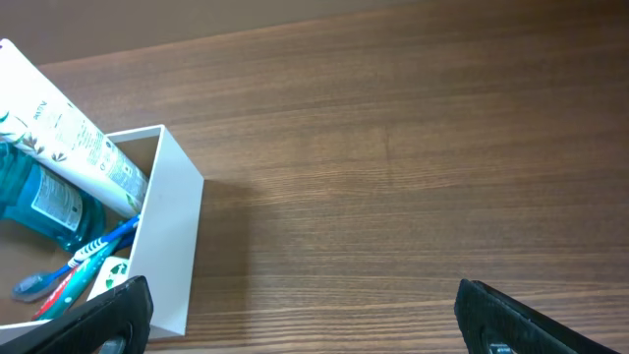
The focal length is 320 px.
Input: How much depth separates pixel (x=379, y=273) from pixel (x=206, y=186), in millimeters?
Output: 92 mm
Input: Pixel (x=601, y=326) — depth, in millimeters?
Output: 261 mm
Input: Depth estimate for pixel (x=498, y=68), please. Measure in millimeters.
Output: 445 mm
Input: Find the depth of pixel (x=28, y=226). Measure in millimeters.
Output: 306 mm
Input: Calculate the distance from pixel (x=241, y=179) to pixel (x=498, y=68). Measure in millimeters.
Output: 388 mm
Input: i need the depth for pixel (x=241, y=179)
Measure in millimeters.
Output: 401 mm
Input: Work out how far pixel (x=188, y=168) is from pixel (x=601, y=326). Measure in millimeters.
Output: 415 mm
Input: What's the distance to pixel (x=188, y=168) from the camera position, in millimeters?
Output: 363 mm
